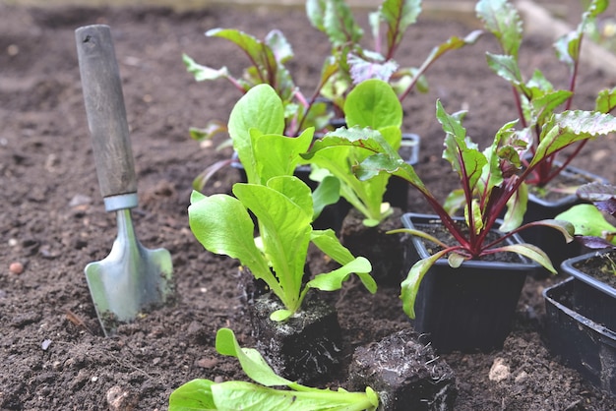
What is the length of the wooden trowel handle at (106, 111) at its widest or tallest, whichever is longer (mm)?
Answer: 137
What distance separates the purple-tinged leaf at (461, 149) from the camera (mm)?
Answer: 615
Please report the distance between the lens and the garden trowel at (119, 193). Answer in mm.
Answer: 697
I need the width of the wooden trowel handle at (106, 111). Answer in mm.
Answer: 28
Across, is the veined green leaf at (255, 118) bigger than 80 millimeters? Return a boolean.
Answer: False
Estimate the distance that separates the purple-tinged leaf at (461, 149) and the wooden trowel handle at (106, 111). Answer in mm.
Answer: 264
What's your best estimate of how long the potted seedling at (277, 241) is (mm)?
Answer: 194
